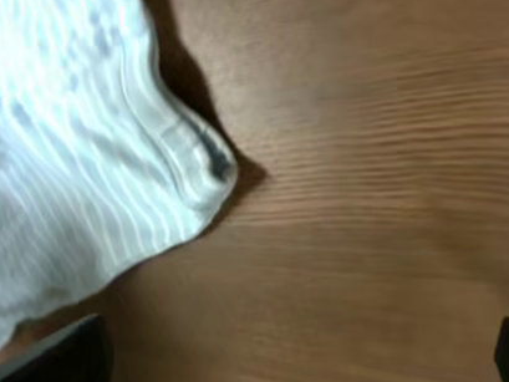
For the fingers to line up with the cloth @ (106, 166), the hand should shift 11.0 centimetres to the left.
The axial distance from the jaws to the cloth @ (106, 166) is 12.6 centimetres.
